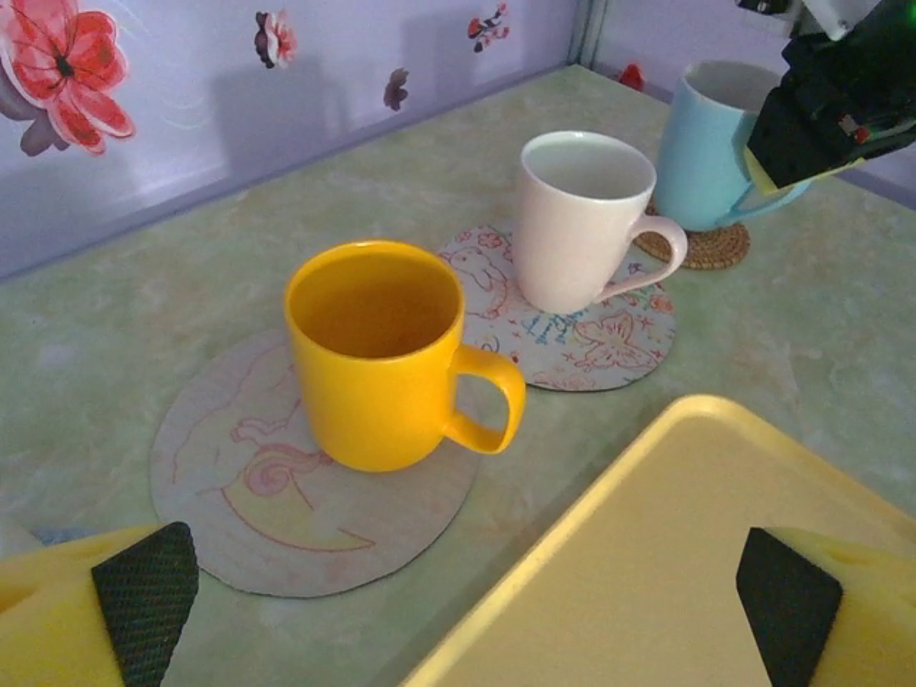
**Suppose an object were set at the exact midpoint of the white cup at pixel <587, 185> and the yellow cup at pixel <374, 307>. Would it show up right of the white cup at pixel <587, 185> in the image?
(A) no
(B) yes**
(A)

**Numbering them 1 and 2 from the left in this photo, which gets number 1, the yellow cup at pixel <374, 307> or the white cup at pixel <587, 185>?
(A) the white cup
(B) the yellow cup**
(B)

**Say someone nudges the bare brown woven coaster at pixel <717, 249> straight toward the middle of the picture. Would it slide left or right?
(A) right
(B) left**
(B)

